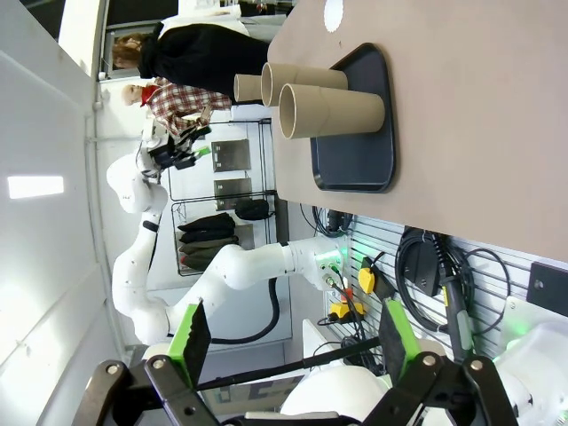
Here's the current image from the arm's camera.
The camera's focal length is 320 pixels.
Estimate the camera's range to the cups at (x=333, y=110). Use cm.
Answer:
The camera is 45.4 centimetres from the cups at (x=333, y=110).
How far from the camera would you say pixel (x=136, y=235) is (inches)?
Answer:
It's about 162.3 inches away.
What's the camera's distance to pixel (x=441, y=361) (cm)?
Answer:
Somewhere near 9.3 centimetres.
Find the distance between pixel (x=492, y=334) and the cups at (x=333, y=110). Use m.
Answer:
It's about 0.465 metres.
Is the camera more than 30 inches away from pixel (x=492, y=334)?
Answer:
No
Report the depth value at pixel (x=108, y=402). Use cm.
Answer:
Roughly 8.1 centimetres.
